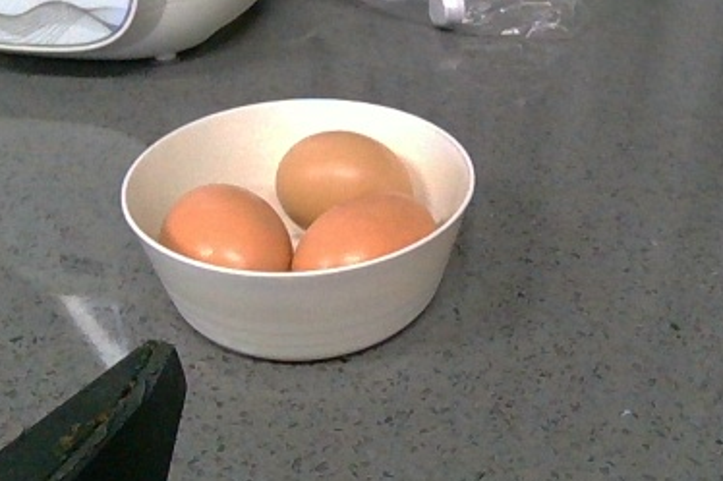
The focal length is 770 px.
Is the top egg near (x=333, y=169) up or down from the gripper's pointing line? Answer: It's down.
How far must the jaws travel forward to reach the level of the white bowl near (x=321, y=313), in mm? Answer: 105 mm or so.
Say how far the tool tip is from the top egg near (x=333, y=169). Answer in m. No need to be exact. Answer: Roughly 0.19 m.
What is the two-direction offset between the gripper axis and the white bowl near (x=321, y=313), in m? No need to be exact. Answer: Move 0.04 m left and 0.08 m down.
